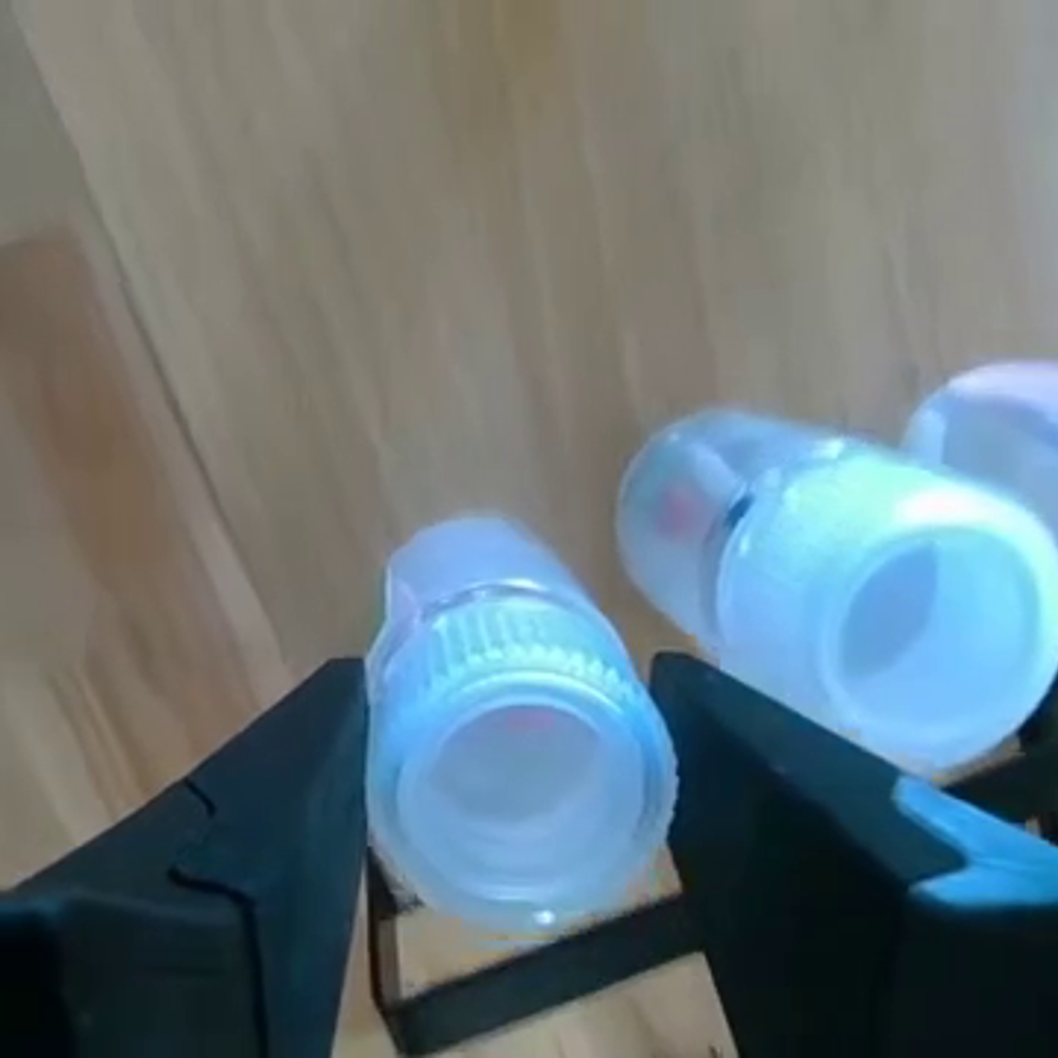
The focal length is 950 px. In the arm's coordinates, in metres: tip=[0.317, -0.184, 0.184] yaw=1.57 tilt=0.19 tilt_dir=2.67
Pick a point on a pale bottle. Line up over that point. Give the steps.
Pale bottle: pixel (518, 771)
Spot straight below the gripper: (524, 690)
Gap right in the image ≈ -0.003 m
Gap up in the image ≈ -0.003 m
Image right, in the arm's axes = (cos(yaw), sin(yaw)) = (cos(1.57), sin(1.57)) = (0.001, 1.000)
Image up, in the arm's axes = (-sin(yaw), cos(yaw)) = (-1.000, 0.001)
Move = gap right × image right + gap up × image up = -0.003 × (0.001, 1.000) + (-0.003) × (-1.000, 0.001) = (0.003, -0.003) m
Goal = tip + move = (0.317, -0.184) + (0.003, -0.003) = (0.320, -0.187) m
Distance to move = √(0.003² + (-0.003)²) = 0.004 m
Lined up already (within 0.02 m)? 0.004 < 0.02, so yes
